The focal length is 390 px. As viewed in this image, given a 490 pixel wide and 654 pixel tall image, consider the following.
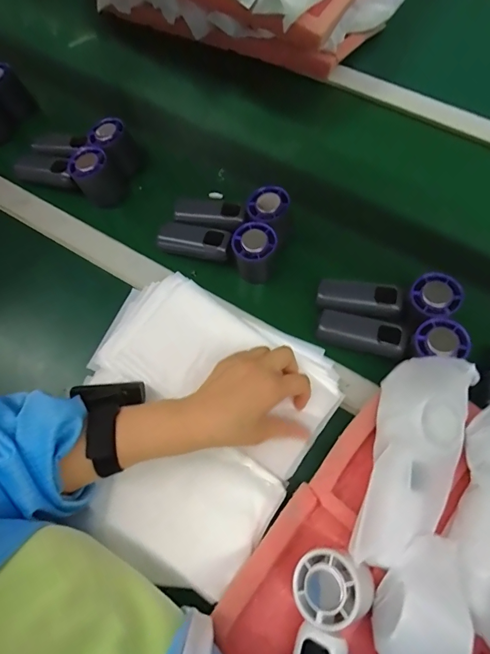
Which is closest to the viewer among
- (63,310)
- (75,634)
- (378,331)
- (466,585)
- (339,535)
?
(75,634)

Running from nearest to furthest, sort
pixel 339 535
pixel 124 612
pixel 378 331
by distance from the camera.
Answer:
pixel 124 612, pixel 339 535, pixel 378 331

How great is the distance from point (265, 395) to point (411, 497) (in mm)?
150

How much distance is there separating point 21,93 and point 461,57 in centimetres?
76.8

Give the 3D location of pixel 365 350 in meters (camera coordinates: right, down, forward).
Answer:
(0.135, 0.026, 0.439)

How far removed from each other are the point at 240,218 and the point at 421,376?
0.916 feet

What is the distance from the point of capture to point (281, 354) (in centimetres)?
40.7

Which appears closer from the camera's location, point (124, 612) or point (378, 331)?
point (124, 612)

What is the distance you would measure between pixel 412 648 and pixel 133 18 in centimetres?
93.5

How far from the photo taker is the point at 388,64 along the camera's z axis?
0.725 metres

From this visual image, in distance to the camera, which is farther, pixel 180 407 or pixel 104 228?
pixel 104 228

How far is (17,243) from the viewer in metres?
0.524

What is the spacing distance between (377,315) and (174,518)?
0.308 m

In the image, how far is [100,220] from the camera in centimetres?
55.6

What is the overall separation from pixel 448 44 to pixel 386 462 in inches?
31.42

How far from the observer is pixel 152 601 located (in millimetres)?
289

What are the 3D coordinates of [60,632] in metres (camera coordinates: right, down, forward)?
(-0.106, 0.175, 0.226)

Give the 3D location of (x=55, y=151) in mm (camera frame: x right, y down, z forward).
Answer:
(-261, -240, 539)

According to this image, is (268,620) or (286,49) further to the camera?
(286,49)

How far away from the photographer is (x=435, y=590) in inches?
12.31

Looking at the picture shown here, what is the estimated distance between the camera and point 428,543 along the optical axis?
329 mm

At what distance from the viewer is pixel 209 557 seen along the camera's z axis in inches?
14.57

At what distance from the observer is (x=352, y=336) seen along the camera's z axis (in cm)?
44.4
